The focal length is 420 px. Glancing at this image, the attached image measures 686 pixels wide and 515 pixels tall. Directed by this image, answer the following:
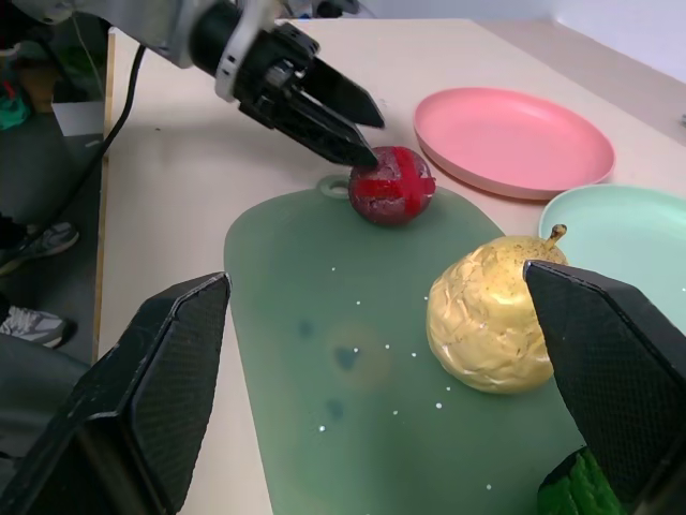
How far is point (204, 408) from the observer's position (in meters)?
0.079

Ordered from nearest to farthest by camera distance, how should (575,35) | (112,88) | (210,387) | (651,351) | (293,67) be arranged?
(651,351) → (210,387) → (293,67) → (112,88) → (575,35)

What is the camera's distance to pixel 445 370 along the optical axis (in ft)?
0.795

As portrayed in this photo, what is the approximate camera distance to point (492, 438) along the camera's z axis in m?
0.216

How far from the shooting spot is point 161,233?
31.3cm

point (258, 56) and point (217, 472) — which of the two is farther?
point (258, 56)

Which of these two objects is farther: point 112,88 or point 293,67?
point 112,88

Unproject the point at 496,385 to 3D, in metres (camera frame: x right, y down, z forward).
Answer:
(0.076, 0.062, 0.202)

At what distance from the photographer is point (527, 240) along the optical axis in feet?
0.641

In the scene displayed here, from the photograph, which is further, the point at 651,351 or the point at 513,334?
the point at 513,334

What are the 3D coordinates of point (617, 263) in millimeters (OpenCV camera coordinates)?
(209, 5, 313)

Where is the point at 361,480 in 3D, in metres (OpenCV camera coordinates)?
(0.011, 0.106, 0.199)

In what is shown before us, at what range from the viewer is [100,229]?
1.061ft

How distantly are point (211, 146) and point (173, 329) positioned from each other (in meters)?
0.357

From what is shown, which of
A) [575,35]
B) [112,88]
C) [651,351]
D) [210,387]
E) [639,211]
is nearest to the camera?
[651,351]

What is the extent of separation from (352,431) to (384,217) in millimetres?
150

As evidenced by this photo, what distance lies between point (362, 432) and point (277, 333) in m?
0.078

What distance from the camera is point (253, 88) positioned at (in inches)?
10.79

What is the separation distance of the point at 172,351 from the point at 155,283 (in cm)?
23.2

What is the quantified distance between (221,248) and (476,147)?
0.896 ft

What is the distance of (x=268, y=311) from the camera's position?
0.876 ft

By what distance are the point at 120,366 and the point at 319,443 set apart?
170mm

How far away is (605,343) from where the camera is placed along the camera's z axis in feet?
0.233
